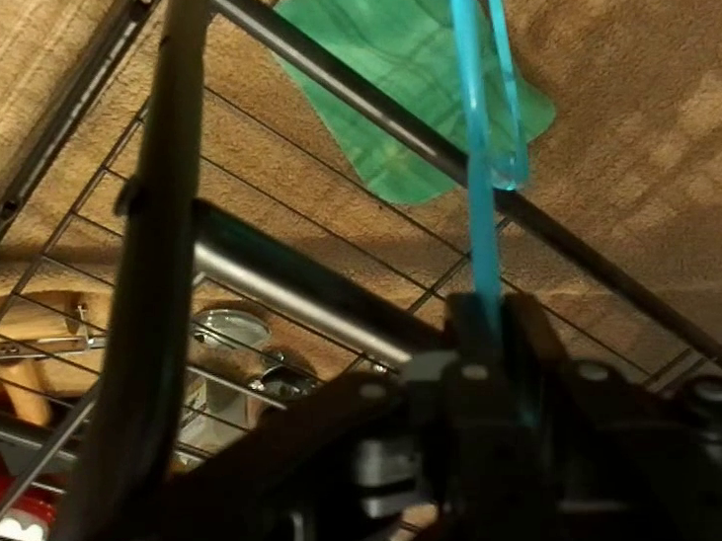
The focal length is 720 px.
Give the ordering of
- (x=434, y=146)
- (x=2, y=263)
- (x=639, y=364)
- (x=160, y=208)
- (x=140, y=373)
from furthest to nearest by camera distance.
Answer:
(x=639, y=364) > (x=2, y=263) > (x=434, y=146) > (x=160, y=208) > (x=140, y=373)

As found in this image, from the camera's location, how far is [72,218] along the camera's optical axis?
1.602 ft

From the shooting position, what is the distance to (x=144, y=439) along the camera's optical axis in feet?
0.344

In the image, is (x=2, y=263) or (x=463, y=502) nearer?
(x=463, y=502)

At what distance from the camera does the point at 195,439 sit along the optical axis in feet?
1.892

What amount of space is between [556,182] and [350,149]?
16.2 centimetres

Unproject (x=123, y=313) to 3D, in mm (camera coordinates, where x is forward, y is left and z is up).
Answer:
(123, 40, -7)

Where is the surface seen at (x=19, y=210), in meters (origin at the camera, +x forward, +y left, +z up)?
(0.467, 0.221, 0.039)

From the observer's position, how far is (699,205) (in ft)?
1.895

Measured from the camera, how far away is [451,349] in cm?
14.7

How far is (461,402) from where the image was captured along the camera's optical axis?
0.383 ft

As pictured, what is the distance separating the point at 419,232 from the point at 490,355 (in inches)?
16.58

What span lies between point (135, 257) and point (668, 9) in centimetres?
44.9

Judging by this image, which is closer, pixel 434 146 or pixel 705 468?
pixel 705 468

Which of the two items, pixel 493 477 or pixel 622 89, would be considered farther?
pixel 622 89

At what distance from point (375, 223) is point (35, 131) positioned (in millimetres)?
240

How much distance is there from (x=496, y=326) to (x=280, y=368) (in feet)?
1.520

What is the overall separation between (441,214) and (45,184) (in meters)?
0.278

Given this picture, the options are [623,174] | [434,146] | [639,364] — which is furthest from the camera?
[639,364]

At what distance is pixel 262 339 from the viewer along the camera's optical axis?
57.9cm

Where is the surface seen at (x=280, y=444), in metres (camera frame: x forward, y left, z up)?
(0.105, 0.012, -0.025)

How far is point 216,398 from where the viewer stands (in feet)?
1.927

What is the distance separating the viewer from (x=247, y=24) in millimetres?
299
